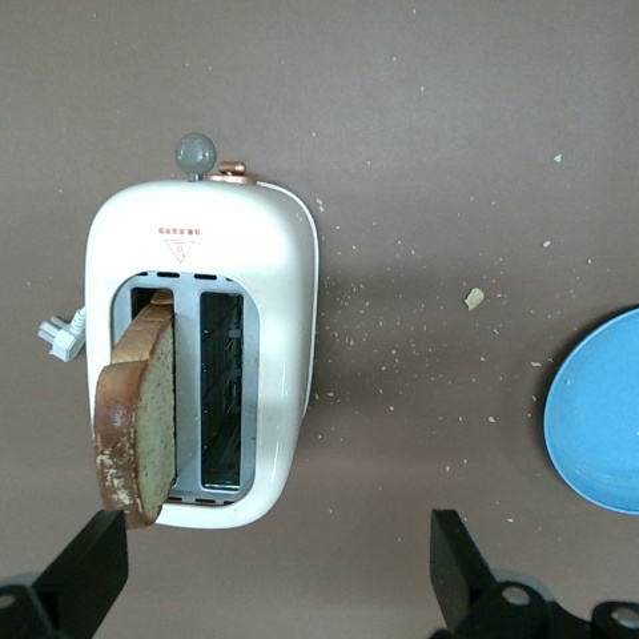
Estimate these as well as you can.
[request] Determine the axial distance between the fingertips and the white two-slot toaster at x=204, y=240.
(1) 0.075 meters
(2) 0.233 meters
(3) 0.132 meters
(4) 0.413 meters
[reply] (3)
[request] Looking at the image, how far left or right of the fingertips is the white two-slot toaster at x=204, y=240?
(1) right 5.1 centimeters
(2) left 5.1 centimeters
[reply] (2)
